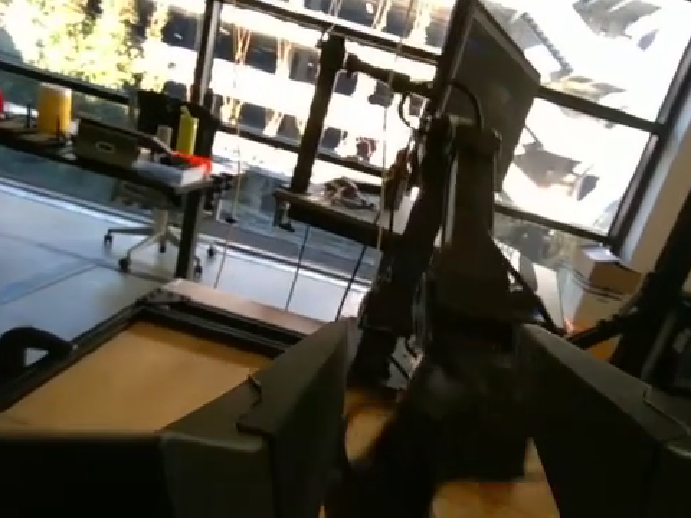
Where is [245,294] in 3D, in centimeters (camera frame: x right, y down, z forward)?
(-55.1, 19.8, 266.9)

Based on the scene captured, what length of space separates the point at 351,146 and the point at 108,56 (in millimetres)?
1754

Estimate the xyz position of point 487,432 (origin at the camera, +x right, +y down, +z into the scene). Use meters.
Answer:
(0.090, 0.110, 0.286)

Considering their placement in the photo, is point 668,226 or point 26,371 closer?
point 26,371

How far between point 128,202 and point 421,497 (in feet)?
9.525

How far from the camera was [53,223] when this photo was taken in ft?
10.380

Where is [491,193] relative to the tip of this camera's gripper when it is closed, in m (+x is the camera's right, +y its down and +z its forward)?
(0.122, -0.084, 0.337)

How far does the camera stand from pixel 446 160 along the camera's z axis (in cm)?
49.5

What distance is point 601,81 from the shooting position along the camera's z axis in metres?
2.906

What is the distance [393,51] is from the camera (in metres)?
3.070

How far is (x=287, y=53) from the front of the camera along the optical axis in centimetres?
316.5

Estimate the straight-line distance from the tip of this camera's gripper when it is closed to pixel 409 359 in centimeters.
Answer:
63.6

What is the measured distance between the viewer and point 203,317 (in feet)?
2.498

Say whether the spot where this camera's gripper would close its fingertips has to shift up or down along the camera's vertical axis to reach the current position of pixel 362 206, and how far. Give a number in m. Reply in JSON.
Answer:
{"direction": "up", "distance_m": 0.157}

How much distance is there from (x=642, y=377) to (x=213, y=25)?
3279mm

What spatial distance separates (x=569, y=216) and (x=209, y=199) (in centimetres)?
241.2

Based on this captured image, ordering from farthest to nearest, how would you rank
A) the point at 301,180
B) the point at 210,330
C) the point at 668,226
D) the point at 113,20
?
the point at 113,20 → the point at 668,226 → the point at 301,180 → the point at 210,330

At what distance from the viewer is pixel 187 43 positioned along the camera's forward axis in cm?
322.2

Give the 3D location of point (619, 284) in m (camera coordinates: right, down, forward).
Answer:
(1.794, 0.165, 2.873)

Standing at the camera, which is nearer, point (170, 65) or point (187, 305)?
point (187, 305)

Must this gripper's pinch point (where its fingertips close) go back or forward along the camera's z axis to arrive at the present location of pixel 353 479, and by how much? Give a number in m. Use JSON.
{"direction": "forward", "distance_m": 0.259}

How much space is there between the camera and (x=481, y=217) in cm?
42.2

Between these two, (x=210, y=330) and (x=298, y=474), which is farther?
(x=210, y=330)

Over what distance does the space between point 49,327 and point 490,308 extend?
2268 mm

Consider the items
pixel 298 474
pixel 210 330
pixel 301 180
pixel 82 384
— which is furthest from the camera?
pixel 301 180

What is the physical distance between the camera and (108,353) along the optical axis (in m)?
0.641
